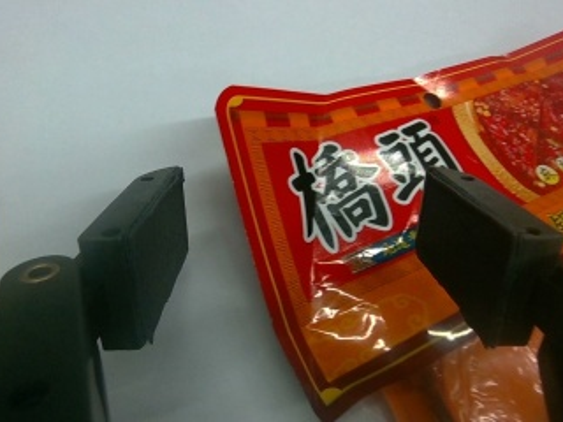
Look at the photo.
How far away does the spot at pixel 212,85 sit from the point where this was shot? Answer in a sentence.
=> The spot at pixel 212,85 has a depth from the camera of 135 mm.
How far away does the spot at pixel 67,171 sit from the point where this was shot? Answer in a sentence.
=> The spot at pixel 67,171 has a depth from the camera of 111 mm.
How far away does the spot at pixel 83,271 sit from the point where this was shot? Answer in a sentence.
=> The spot at pixel 83,271 has a depth from the camera of 69 mm.
How far away does the spot at pixel 266,398 sit from the point where this was shot? Answer in a sentence.
=> The spot at pixel 266,398 has a depth from the camera of 96 mm.
How far away does the spot at pixel 134,81 sit from the point where this was shot? Answer in a sentence.
=> The spot at pixel 134,81 has a depth from the camera of 128 mm.
How far away does the spot at pixel 484,375 sit from the point where this was shot? Answer in a sentence.
=> The spot at pixel 484,375 has a depth from the camera of 96 mm.
Along the viewing direction, how far away is the spot at pixel 326,53? Answer in a sentence.
=> The picture puts the spot at pixel 326,53 at a depth of 154 mm.
